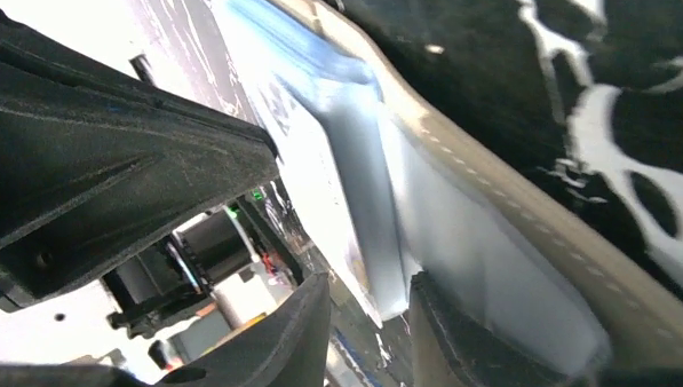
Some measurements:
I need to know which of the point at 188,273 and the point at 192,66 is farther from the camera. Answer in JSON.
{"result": "point at 188,273"}
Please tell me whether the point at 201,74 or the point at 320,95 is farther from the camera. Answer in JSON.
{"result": "point at 201,74"}
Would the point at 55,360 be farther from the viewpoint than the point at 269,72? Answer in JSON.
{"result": true}
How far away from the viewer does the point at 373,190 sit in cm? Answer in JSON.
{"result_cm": 12.0}
